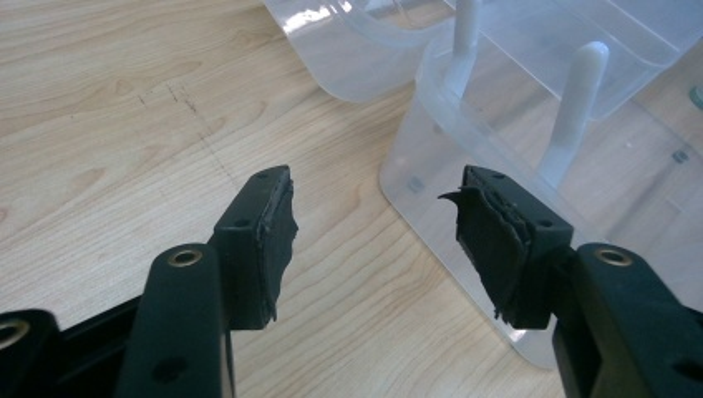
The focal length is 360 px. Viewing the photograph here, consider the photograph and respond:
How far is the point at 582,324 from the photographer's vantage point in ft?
0.226

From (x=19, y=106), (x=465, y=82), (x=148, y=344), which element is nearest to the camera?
(x=148, y=344)

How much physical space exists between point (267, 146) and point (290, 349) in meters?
0.135

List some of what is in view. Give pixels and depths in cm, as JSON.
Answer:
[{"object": "box wall", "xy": [431, 191], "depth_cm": 21.8}]

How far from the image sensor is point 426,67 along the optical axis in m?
0.172

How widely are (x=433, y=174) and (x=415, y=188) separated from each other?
0.022 m

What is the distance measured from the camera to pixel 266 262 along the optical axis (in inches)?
3.17

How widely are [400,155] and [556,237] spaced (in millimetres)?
150

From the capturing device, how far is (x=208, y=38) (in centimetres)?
29.2

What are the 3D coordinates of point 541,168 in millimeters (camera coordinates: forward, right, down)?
(151, 80, -13)

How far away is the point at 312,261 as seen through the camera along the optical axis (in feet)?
0.720

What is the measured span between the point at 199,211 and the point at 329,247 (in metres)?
0.083

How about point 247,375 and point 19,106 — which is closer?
point 247,375

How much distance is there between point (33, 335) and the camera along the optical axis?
56 mm

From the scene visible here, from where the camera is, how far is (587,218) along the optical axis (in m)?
0.280

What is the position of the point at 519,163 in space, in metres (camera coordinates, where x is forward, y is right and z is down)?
(0.152, 0.071, -0.015)

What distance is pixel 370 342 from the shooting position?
0.667 ft

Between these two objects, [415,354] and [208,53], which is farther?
[208,53]
